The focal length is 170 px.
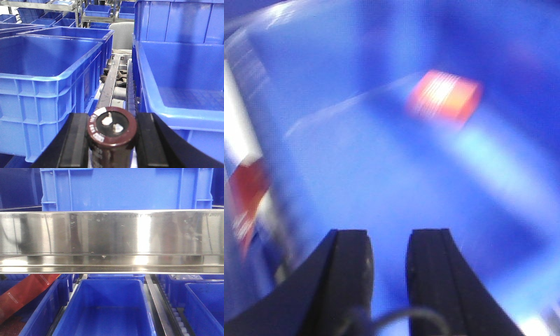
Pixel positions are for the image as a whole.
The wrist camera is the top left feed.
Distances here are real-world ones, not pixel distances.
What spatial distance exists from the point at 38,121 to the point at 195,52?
516 millimetres

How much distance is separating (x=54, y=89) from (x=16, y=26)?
85.8cm

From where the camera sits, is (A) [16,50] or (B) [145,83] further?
(A) [16,50]

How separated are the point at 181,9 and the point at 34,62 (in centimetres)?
53.6

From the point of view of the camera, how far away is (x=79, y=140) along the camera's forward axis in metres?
0.085

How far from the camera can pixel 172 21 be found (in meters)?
0.566

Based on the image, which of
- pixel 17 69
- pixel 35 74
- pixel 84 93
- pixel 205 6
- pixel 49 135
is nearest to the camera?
pixel 49 135

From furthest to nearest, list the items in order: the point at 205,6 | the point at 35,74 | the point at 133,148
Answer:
the point at 35,74 > the point at 205,6 > the point at 133,148

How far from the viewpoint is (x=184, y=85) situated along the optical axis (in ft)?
2.027

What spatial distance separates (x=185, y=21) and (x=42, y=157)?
59.3cm

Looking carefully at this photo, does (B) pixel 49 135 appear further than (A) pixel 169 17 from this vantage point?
No

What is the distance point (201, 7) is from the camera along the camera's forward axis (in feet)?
1.756

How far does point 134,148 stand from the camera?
104 millimetres

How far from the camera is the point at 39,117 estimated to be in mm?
268

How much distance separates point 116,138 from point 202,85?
0.607 meters

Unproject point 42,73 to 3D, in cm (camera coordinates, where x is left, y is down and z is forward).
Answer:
(26.6, -1.8, 66.4)

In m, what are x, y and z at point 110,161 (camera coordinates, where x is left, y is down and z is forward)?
(0.001, 0.043, 0.090)

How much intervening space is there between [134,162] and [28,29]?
0.721 metres

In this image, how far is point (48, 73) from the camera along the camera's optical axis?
663 millimetres

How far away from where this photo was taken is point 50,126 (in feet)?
0.917

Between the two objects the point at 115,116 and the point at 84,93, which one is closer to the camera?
the point at 115,116

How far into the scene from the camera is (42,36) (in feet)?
2.008

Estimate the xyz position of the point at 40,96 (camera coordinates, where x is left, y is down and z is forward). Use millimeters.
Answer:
(103, 26, 251)
